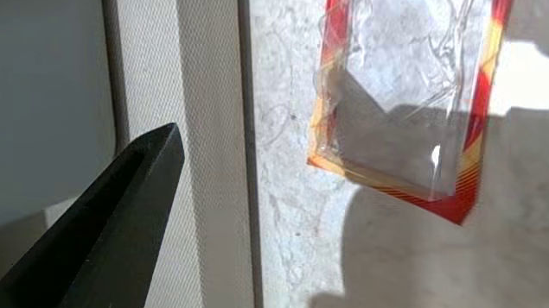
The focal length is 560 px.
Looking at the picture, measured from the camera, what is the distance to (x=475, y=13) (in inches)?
6.84

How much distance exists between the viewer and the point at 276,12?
21.9 cm

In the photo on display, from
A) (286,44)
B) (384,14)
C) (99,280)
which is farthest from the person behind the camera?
(286,44)

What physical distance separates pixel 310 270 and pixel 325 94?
0.074 m

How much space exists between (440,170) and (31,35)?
14.2cm

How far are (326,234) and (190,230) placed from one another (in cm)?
5.3

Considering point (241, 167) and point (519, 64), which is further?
point (241, 167)

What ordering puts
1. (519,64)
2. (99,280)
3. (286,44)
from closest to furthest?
(99,280)
(519,64)
(286,44)

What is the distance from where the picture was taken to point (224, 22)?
8.53 inches

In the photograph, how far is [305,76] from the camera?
0.217m

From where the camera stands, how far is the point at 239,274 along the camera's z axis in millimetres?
238

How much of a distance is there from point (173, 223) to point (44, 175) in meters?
0.049

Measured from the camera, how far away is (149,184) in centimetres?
10.6

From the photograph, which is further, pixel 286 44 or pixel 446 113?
pixel 286 44

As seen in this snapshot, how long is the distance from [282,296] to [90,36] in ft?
0.423

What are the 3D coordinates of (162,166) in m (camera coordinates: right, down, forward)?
(-0.021, 0.002, 0.113)

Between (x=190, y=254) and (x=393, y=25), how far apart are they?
116 mm

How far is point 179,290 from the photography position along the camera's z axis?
232 mm

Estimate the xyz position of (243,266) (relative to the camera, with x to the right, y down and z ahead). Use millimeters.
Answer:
(-13, 48, 240)

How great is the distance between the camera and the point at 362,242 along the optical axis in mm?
215

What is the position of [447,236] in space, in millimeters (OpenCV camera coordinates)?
(62, 30, 194)

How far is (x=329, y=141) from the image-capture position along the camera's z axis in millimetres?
216

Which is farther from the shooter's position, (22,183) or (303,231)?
(303,231)
